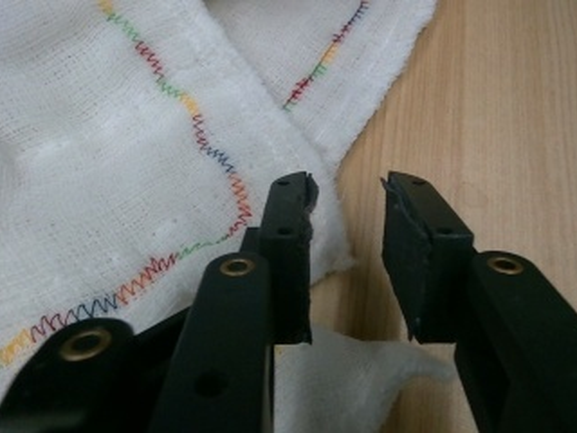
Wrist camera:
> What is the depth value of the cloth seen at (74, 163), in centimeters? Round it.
14 centimeters
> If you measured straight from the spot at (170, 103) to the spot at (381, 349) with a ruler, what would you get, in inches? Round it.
4 inches
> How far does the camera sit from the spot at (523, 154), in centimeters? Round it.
12 centimeters
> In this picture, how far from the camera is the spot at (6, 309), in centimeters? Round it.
12 centimeters
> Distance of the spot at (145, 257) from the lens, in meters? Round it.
0.12 meters
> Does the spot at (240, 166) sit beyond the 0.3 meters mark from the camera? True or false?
False
